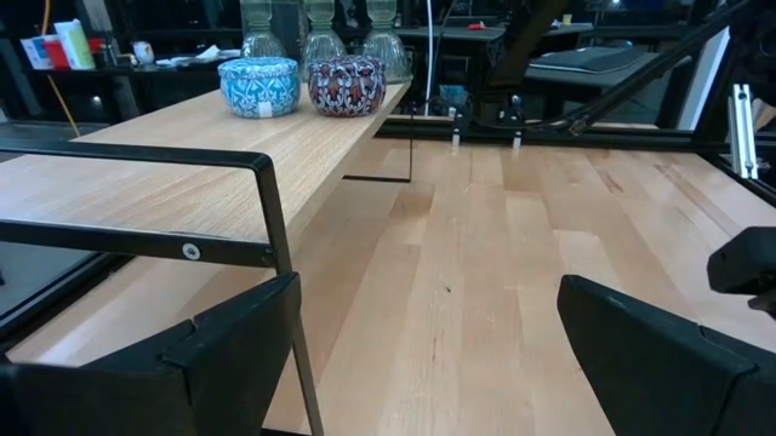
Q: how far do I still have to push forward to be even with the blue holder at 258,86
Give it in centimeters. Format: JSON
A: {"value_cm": 24.5}
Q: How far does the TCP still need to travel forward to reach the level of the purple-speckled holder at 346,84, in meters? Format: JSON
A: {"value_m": 0.239}
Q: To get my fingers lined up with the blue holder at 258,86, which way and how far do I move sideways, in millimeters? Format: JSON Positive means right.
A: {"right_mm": -120}
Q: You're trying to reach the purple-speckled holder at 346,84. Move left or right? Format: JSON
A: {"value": "left"}
